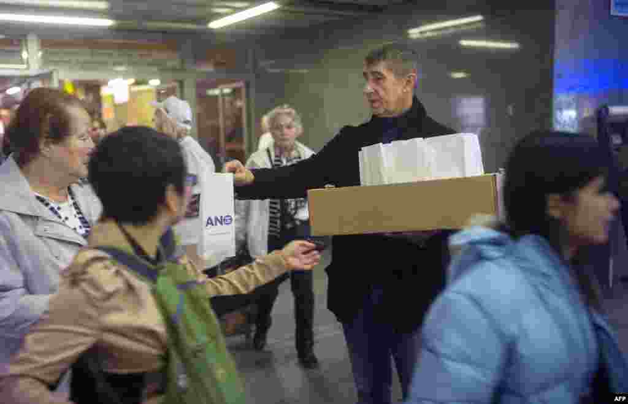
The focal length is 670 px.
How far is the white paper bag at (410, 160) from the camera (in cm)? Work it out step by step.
Endpoints: (387, 163), (428, 158)
Actual size ≈ 16.6 cm
Apparent size = √((428 - 387)² + (163 - 158)²) = 41 px
Depth = focal length · actual size / apparent size = 670 · 16.6 / 41 = 271.3 cm
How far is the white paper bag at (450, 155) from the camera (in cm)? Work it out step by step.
Endpoints: (427, 147), (480, 147)
Actual size ≈ 20.5 cm
Apparent size = 480 - 427 = 53 px
Depth = focal length · actual size / apparent size = 670 · 20.5 / 53 = 259.2 cm
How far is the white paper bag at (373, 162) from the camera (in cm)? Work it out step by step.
Endpoints: (371, 145), (374, 185)
Actual size ≈ 16.3 cm
Apparent size = √((374 - 371)² + (185 - 145)²) = 40 px
Depth = focal length · actual size / apparent size = 670 · 16.3 / 40 = 273.0 cm
